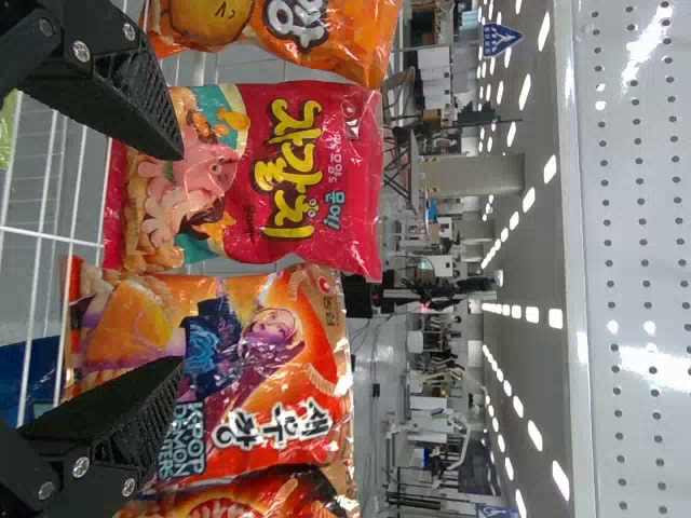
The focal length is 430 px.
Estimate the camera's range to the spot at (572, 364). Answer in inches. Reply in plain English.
Relative to the camera, the spot at (572, 364) sits at a depth of 12.9 inches.

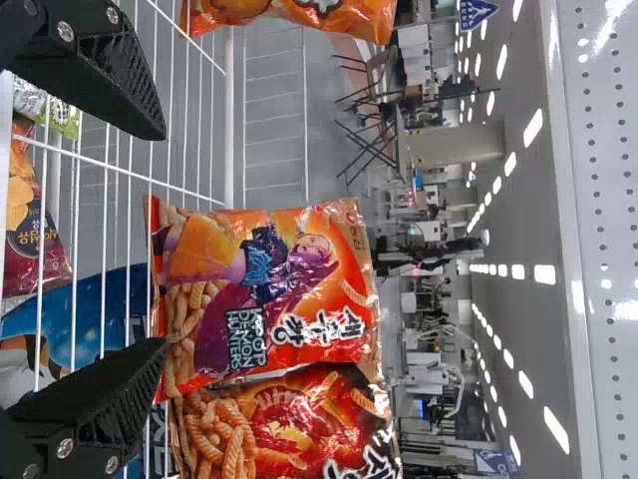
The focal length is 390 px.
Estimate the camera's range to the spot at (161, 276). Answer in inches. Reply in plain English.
Relative to the camera, the spot at (161, 276) sits at a depth of 13.2 inches.

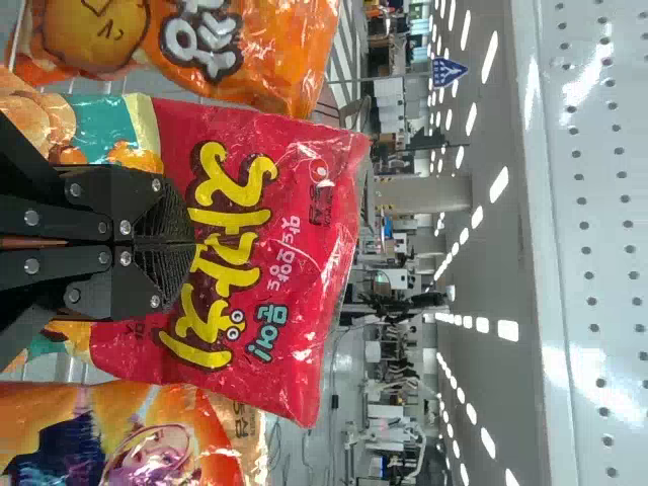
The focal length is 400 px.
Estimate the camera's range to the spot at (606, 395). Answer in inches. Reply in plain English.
Relative to the camera, the spot at (606, 395) sits at a depth of 9.3 inches.

